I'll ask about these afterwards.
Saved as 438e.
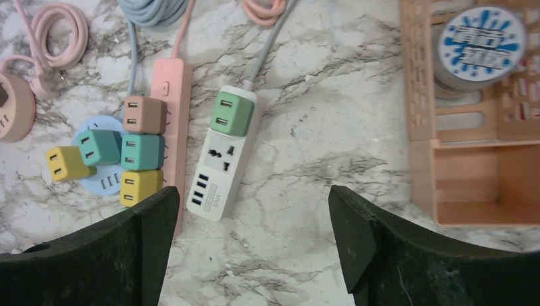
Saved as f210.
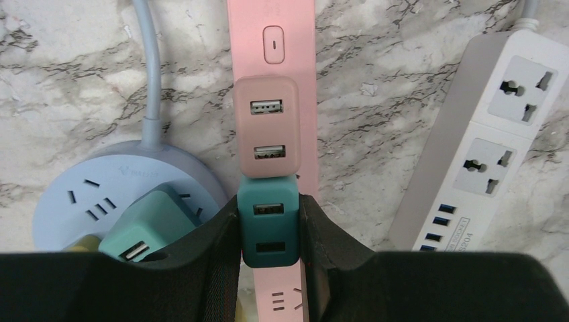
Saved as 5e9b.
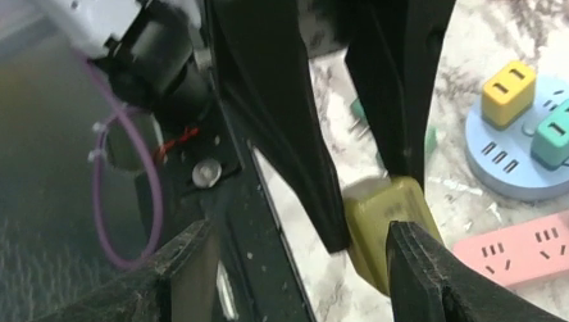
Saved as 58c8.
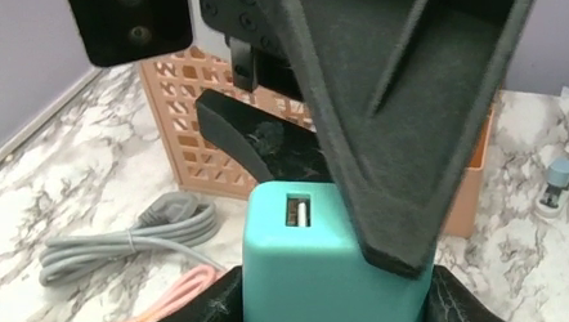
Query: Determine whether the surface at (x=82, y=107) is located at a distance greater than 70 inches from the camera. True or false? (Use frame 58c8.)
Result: False.
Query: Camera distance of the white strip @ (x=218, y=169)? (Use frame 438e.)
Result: Around 13.3 inches.
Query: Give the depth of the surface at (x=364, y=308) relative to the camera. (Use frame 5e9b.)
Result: Around 18.1 inches.
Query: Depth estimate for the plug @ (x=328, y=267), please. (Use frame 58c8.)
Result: Around 4.3 inches.
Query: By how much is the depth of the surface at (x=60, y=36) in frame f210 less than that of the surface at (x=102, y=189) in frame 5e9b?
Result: 17.4 inches.
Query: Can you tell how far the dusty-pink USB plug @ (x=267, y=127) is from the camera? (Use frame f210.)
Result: Around 4.5 inches.
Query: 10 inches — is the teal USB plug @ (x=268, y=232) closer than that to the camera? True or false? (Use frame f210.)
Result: True.
